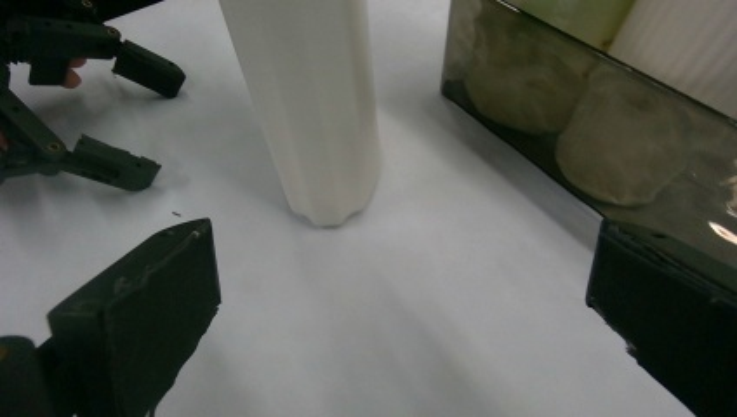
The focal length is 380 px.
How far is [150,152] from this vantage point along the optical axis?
24.1 centimetres

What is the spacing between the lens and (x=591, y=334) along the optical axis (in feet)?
0.542

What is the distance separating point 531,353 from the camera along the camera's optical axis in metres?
0.162

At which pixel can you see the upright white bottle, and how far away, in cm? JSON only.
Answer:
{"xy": [310, 105], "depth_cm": 15.6}

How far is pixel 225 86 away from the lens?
0.274 metres

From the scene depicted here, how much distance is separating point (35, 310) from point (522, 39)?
271 mm

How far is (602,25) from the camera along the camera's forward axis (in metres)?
0.167

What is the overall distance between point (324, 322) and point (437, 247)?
0.067 m

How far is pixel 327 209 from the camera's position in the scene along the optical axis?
19.9 centimetres

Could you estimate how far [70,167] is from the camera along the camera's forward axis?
0.191m

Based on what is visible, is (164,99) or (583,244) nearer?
(583,244)

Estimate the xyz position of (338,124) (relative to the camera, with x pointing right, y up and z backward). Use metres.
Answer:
(-0.013, 0.037, -0.168)

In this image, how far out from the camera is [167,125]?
25.4cm

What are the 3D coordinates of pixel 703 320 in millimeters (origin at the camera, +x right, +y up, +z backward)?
(55, -18, -61)

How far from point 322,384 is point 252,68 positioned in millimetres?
132

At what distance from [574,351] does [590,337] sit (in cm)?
1.0

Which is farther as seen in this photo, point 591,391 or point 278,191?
point 278,191

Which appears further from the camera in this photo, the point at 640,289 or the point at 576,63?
the point at 576,63
